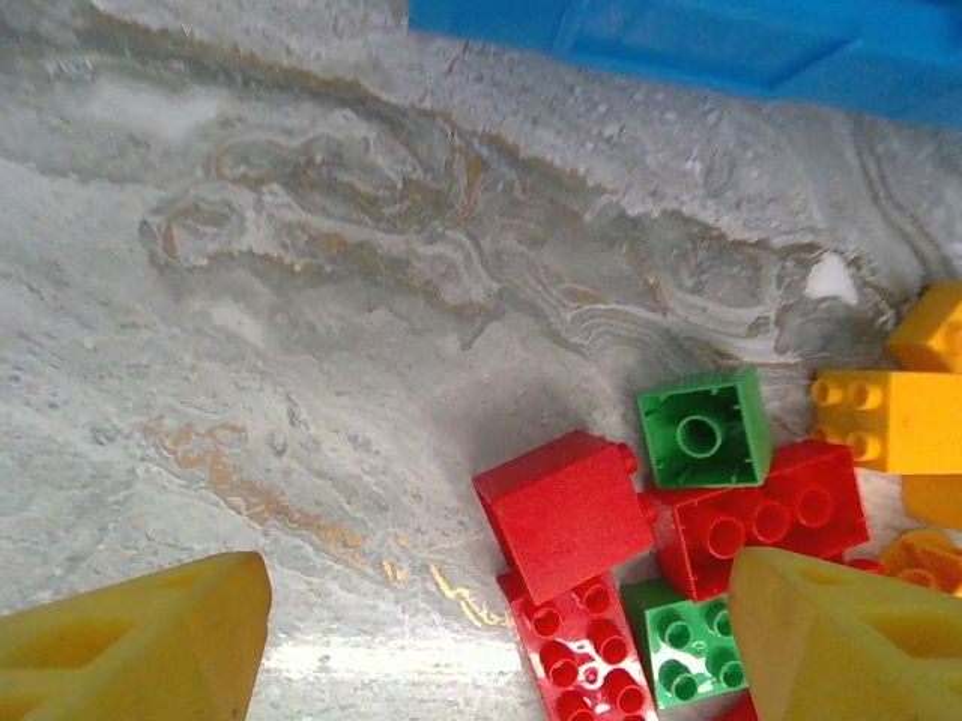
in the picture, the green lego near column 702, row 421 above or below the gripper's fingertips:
above
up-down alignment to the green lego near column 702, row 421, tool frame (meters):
0.027 down
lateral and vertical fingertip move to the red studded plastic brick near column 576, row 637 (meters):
0.024 to the right and 0.078 down
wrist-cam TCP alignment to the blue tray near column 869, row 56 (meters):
0.100 to the right and 0.078 up
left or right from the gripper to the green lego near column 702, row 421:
right
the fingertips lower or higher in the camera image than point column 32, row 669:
higher
